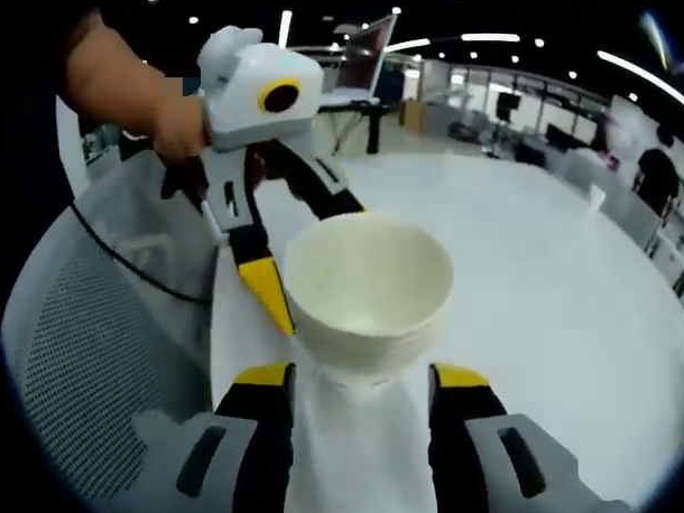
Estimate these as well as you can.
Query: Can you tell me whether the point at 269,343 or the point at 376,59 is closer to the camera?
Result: Checking the point at 269,343 against the point at 376,59, the one with less depth is the point at 269,343.
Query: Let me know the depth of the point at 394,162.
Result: The point at 394,162 appears at a camera distance of 21 inches.
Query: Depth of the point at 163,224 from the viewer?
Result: As far as I can tell, the point at 163,224 is 8 inches from the camera.
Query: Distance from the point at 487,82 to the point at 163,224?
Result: The point at 163,224 and the point at 487,82 are 239 inches apart.
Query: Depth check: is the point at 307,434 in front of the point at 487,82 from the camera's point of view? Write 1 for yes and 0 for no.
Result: 1
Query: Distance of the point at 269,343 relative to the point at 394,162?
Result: As the crow flies, the point at 394,162 to the point at 269,343 is 20 inches.
